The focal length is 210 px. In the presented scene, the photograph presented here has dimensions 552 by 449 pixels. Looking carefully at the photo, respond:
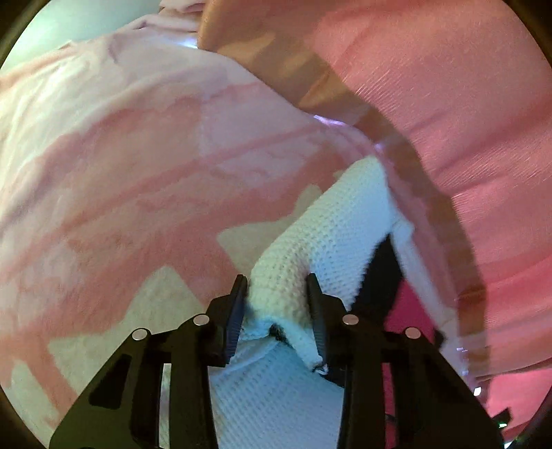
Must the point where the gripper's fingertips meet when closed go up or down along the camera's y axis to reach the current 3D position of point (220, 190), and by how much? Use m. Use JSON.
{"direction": "up", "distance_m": 0.064}

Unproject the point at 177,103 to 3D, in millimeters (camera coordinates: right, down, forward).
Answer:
(-91, -118, 159)

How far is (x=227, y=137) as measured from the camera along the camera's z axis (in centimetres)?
17.1

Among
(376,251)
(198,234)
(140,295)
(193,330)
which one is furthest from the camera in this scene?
(376,251)

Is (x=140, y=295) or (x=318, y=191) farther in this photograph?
(x=318, y=191)

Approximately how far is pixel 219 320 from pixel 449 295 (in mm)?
339

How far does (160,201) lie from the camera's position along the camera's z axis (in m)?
0.135

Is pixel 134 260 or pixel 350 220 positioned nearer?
pixel 134 260

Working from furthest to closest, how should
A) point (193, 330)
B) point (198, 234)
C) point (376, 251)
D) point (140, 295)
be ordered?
point (376, 251)
point (198, 234)
point (140, 295)
point (193, 330)

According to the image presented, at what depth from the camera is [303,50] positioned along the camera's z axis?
173mm

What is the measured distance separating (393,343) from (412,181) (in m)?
0.242

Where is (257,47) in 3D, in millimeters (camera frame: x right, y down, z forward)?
(-20, -213, 182)

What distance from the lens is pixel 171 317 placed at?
11.6 cm

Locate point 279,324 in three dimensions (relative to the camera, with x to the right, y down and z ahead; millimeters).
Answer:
(3, 49, 101)

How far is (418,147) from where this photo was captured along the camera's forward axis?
19.9 centimetres

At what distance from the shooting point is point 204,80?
0.176 m

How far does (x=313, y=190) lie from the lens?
0.196m

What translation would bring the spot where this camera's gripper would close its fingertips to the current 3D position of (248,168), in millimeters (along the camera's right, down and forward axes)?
(-22, -85, 42)

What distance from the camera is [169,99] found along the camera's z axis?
0.513 feet

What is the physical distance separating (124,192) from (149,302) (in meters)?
0.079

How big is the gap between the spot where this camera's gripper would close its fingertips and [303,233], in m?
0.037

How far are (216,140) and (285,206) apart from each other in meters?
0.083

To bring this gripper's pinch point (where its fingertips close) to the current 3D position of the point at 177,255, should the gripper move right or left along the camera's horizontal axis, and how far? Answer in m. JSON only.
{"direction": "left", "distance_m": 0.065}

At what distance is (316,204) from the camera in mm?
156

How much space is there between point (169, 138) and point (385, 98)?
218 millimetres

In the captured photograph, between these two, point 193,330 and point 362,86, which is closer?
point 193,330

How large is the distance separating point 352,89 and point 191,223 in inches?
8.39
